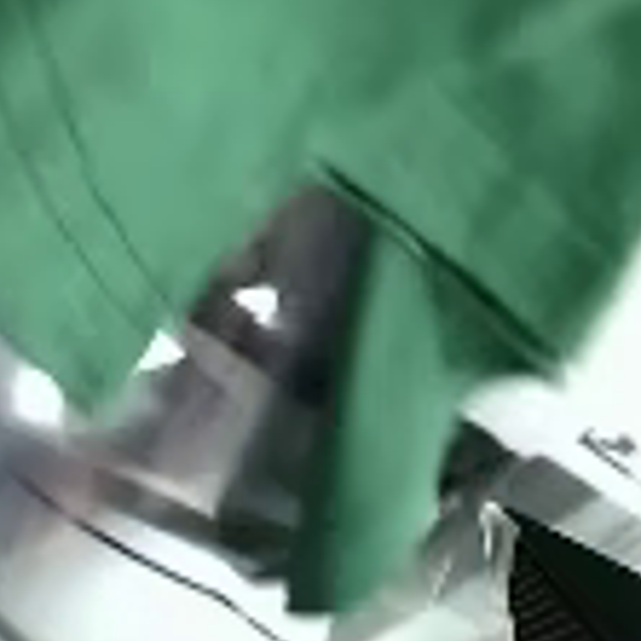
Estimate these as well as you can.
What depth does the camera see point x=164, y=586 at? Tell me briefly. The camera is separated from point x=164, y=586 by 11.6 in.
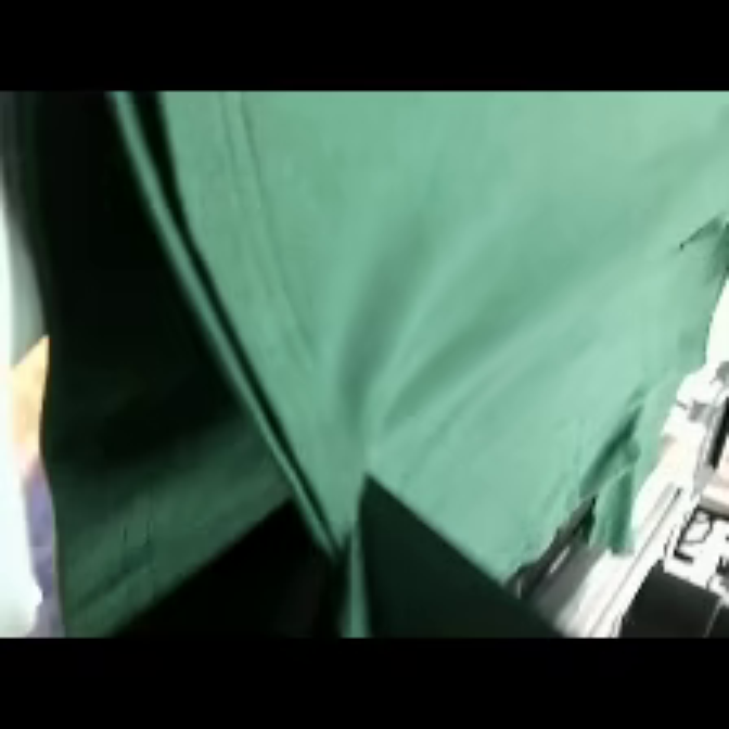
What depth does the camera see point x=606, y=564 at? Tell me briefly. The camera is separated from point x=606, y=564 by 27.0 in.
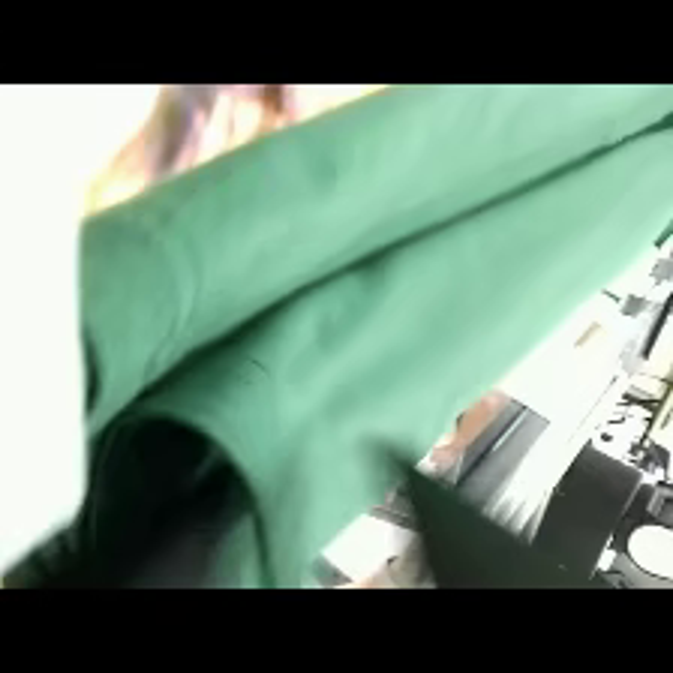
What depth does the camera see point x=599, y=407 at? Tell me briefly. The camera is separated from point x=599, y=407 by 33.2 in.
